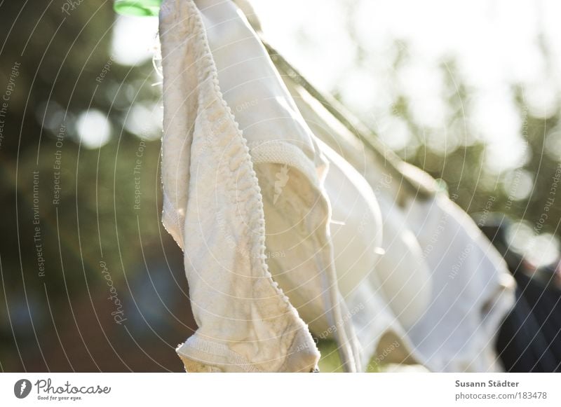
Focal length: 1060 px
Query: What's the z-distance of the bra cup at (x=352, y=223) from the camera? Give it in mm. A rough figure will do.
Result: approx. 1084 millimeters
